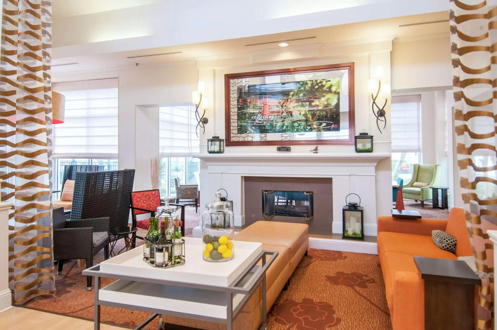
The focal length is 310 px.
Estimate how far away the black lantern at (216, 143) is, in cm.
483.6
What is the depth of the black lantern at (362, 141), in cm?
414.1
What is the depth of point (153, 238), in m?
1.821
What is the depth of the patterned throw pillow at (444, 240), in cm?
267.2
